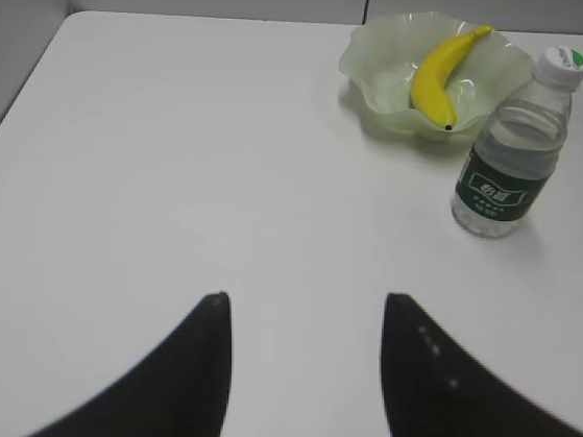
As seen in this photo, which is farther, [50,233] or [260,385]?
[50,233]

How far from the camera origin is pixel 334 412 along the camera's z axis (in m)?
0.355

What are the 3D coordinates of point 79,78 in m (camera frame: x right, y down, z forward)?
(-0.239, -0.158, 0.578)

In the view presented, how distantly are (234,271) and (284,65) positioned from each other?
0.999ft

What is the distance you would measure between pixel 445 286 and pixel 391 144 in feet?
0.571

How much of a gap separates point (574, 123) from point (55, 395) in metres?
0.569

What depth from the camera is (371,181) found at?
0.498 m

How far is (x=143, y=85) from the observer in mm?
577

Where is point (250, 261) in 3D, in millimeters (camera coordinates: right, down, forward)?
(-34, 36, 431)

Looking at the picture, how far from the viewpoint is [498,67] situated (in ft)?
1.914

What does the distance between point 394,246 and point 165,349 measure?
0.374 m

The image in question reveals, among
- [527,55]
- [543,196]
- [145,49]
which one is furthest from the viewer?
[145,49]

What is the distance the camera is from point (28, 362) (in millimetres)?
366

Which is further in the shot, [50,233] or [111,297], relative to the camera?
[50,233]

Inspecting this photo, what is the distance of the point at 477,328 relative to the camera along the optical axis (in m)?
0.403

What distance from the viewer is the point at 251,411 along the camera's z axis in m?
0.353

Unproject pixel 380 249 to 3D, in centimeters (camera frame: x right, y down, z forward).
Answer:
(7.7, 2.7, 44.5)

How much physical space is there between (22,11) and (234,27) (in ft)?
0.809

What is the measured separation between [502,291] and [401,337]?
0.361 m

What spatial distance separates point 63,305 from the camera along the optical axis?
0.396 meters

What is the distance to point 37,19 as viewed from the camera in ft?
1.926

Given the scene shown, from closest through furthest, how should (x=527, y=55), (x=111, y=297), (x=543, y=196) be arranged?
1. (x=111, y=297)
2. (x=543, y=196)
3. (x=527, y=55)

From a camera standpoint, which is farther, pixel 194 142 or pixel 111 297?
pixel 194 142
